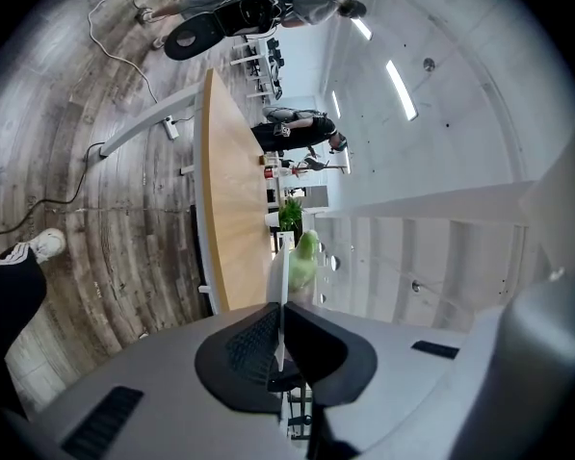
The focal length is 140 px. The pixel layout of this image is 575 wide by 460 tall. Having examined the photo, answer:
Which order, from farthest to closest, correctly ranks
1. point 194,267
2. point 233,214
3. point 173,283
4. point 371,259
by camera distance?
point 371,259 > point 194,267 > point 173,283 > point 233,214

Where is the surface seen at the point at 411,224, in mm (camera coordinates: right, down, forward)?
(2909, -137, 2845)

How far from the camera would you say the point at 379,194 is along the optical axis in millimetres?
4040

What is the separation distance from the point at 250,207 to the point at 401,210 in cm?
154.4

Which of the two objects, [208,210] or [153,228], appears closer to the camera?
[208,210]

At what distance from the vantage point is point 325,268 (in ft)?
25.401

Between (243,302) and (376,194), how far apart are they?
5.046 metres

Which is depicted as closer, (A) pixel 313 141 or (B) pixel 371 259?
(A) pixel 313 141

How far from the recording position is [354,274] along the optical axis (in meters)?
5.890

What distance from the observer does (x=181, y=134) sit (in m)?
0.930

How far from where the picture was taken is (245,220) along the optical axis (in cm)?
55.3

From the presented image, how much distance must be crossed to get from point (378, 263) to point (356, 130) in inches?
190.54

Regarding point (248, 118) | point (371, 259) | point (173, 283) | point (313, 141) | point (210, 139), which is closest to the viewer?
point (210, 139)

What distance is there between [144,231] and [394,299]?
510.0 centimetres

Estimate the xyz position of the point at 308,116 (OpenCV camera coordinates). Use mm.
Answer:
(246, -1265, 1389)

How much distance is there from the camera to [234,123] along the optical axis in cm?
46.3

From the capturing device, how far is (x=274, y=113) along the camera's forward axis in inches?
54.79

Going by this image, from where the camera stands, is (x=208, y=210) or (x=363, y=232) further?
(x=363, y=232)

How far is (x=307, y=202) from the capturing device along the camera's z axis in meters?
6.060

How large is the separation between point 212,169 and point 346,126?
21.926ft

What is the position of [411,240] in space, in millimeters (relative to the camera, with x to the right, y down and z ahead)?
(2939, 223, 2867)

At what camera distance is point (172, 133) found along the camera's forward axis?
0.806 m

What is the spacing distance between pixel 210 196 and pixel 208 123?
7.50 inches
